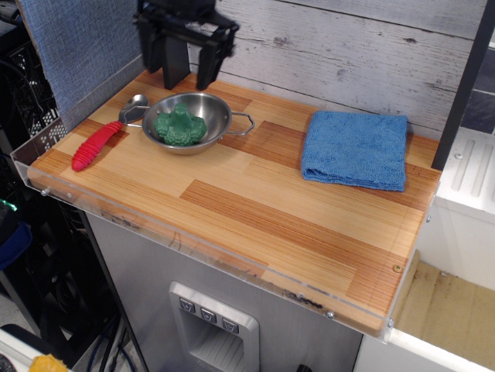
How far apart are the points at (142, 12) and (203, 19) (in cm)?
6.7
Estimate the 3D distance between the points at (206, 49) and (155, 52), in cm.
6.2
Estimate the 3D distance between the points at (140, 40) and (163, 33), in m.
0.02
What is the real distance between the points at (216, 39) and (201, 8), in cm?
3.0
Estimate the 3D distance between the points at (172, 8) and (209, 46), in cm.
4.6
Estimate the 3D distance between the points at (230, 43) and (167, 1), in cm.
6.4
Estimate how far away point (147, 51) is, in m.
0.44
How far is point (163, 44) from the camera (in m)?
0.46
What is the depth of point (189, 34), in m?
0.42
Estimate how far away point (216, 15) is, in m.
0.42
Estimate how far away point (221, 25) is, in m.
0.41
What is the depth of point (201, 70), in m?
0.43
